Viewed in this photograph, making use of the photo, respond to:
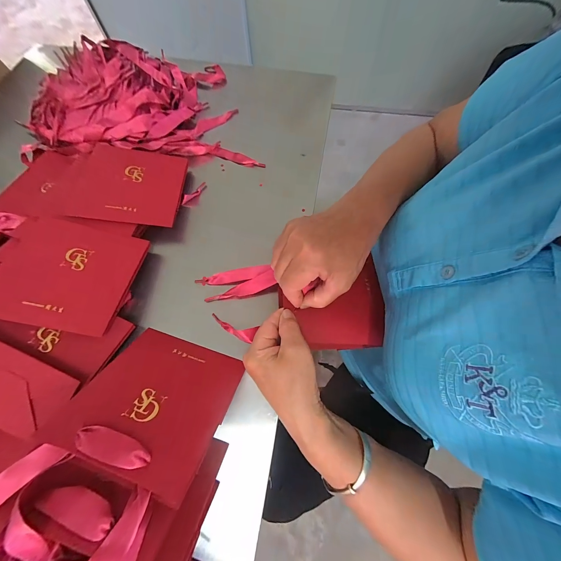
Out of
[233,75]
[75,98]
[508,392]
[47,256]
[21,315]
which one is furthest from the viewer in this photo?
[233,75]

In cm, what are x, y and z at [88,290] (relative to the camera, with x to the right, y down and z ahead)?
(-23.6, 1.2, 29.3)

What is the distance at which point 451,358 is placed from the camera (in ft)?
0.604

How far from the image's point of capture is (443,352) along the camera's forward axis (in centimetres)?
19.0

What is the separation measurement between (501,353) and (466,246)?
0.269 ft

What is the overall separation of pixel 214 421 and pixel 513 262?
27.5 cm

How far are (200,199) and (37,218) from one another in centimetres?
22.2

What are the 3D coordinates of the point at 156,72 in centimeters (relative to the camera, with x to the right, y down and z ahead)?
(-21.2, -35.4, 40.6)

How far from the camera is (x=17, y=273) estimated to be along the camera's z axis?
286 millimetres

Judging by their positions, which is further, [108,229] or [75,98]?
[75,98]

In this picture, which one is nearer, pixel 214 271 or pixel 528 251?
pixel 528 251

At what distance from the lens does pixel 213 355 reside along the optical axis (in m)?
0.293

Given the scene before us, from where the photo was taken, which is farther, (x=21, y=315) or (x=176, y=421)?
(x=21, y=315)

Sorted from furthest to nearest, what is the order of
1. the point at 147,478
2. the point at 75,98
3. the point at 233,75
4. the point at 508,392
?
the point at 233,75 → the point at 75,98 → the point at 147,478 → the point at 508,392

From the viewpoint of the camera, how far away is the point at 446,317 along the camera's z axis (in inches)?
7.71

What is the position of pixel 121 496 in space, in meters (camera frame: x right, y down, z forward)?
(-0.124, 0.169, 0.186)

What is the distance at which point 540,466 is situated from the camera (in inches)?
5.49

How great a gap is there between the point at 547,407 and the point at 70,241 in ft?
1.575

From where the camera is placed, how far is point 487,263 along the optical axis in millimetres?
172

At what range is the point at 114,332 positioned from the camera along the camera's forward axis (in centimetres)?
29.0

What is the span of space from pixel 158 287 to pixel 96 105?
32.8 centimetres

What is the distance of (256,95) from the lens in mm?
527

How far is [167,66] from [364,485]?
2.216 ft
